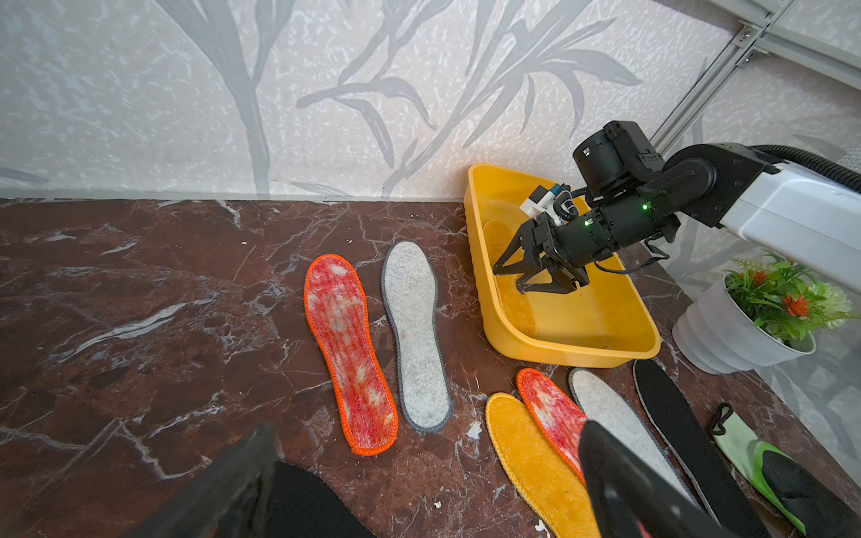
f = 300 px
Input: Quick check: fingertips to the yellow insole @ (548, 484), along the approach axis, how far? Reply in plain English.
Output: Along the tool axis, the yellow insole @ (548, 484) sits beyond the tool tip by 124mm.
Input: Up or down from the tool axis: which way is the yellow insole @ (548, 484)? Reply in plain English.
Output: For pointing at the yellow insole @ (548, 484), the required vertical shift in the gripper's frame is down.
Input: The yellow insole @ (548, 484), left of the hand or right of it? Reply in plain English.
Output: Compared with the jaws, the yellow insole @ (548, 484) is off to the right.
